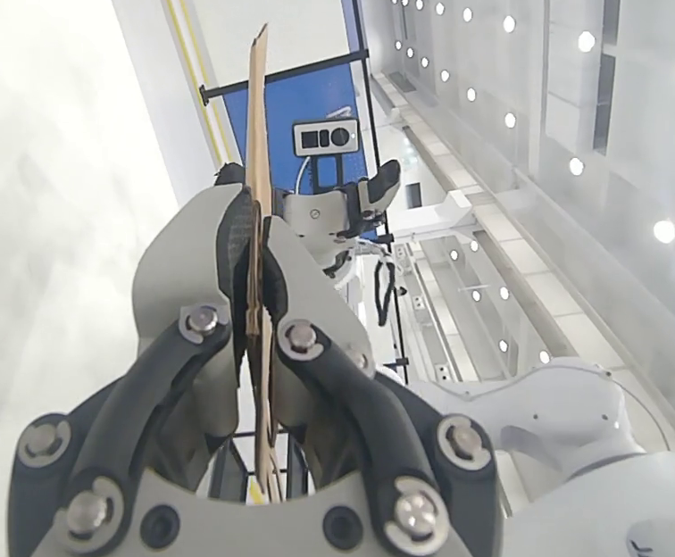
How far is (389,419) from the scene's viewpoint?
0.255 feet

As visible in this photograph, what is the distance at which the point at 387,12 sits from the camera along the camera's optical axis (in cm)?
702.7

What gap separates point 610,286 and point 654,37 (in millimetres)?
2494

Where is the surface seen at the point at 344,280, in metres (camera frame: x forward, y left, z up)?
(0.426, -0.006, -0.002)

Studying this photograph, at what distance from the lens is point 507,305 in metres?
6.223

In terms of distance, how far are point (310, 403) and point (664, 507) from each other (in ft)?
1.493

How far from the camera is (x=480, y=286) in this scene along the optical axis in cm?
652.7

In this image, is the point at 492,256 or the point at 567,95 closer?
the point at 567,95

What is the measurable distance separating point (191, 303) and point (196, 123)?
9.891 ft

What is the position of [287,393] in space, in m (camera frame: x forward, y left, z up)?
(0.092, 0.011, -0.024)

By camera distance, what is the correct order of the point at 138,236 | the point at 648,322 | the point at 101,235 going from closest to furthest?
the point at 101,235 < the point at 138,236 < the point at 648,322

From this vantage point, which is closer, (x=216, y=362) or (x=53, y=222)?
(x=216, y=362)

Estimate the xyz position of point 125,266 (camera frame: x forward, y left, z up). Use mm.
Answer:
(454, 238, 11)

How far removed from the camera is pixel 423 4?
6.821 m

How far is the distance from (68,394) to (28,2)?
349 millimetres

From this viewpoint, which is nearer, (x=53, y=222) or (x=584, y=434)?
(x=53, y=222)

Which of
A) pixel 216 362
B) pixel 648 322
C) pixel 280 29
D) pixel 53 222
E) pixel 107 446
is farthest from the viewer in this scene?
pixel 648 322

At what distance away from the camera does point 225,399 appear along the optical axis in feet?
0.313

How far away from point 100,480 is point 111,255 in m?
0.422

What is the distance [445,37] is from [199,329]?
7830mm

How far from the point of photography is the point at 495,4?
5.583 m

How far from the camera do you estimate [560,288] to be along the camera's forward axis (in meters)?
5.682

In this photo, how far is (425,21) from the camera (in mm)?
6988
